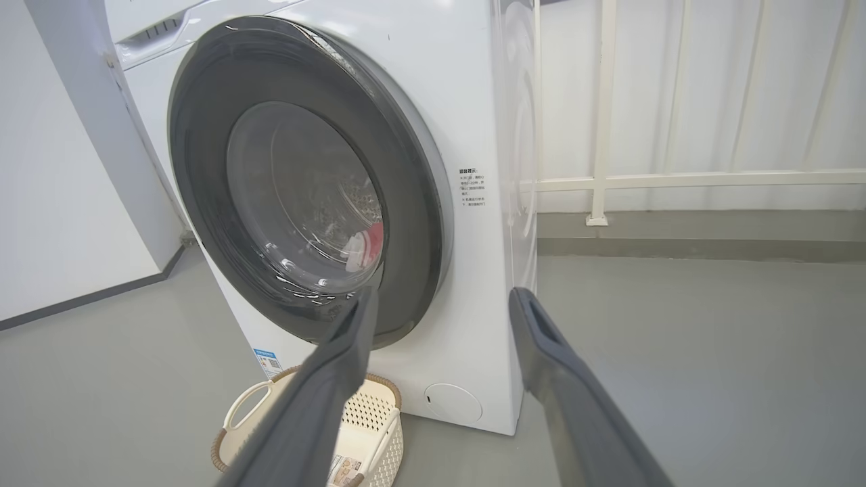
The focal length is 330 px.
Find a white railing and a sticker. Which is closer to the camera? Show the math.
White railing: at (620, 183), depth: about 101.2 cm
Sticker: at (473, 187), depth: about 37.8 cm
Compare the depths: 37.8 < 101.2
Closer to the camera: sticker
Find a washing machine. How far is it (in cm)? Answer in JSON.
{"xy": [338, 110], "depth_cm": 36.5}
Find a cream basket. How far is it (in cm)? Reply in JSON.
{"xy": [380, 398], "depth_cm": 57.4}
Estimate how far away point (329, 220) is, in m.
0.569
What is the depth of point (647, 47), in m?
0.885
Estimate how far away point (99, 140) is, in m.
1.230
